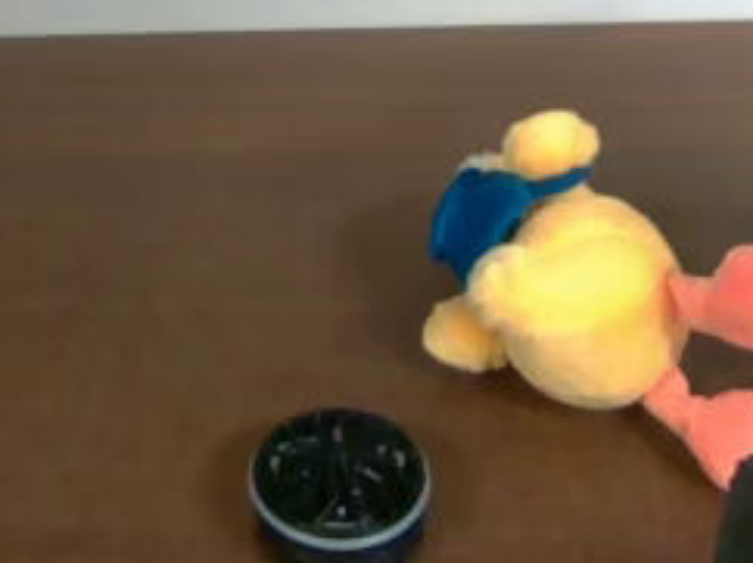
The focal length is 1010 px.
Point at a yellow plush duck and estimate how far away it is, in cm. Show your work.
Pixel: (580, 306)
Edges: (440, 207), (752, 347)
Span in pixels = √((752 − 440)² + (347 − 207)²) = 342 px
Actual span ≈ 10.8 cm
Depth = focal length × actual span ÷ span in pixels = 1010 × 10.8 ÷ 342 = 31.9 cm
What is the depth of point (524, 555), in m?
0.288
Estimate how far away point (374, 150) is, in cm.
49.5
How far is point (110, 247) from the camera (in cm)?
43.8
